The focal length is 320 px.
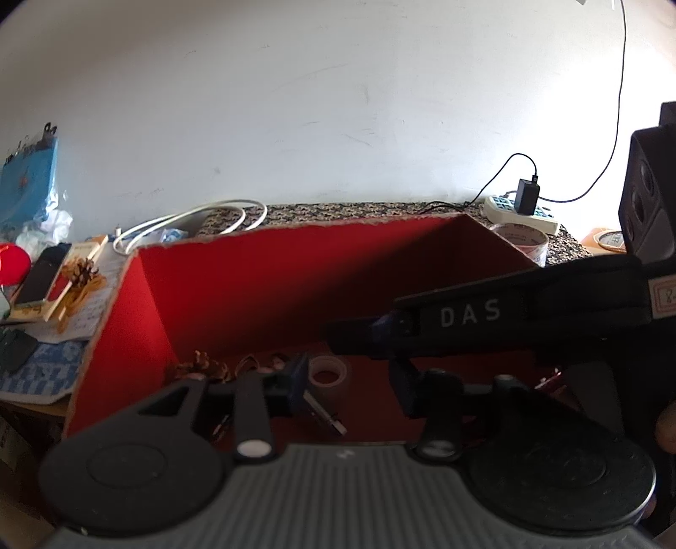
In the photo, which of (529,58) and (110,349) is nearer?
(110,349)

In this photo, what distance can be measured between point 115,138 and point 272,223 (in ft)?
1.32

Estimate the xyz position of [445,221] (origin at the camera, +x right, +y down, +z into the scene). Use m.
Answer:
(0.087, -0.052, 0.268)

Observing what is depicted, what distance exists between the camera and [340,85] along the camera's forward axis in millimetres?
504

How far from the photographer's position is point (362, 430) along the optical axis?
219 mm

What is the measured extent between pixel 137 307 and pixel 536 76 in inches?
32.22

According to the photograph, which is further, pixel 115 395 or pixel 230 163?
pixel 230 163

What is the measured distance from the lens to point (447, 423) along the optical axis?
0.07 metres

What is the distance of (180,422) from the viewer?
0.06 metres

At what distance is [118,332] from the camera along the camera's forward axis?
144 millimetres

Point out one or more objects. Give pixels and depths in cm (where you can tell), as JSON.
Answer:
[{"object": "tabletop", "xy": [380, 211]}, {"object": "pine cone", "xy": [203, 365], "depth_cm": 21.4}, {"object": "box", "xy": [296, 275], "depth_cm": 25.2}, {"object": "coiled cable", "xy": [184, 213]}, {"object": "larger tape roll", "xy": [526, 243]}, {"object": "phone", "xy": [42, 275]}]

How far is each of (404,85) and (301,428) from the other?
1.933 ft

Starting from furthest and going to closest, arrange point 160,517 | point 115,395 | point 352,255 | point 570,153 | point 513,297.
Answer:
point 570,153, point 352,255, point 115,395, point 513,297, point 160,517

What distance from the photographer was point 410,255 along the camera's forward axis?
0.28 metres

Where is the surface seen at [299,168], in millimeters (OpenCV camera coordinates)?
(-96, -219, 587)

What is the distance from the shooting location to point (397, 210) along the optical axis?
23.71 inches

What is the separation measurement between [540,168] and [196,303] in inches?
30.84

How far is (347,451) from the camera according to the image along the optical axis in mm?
59
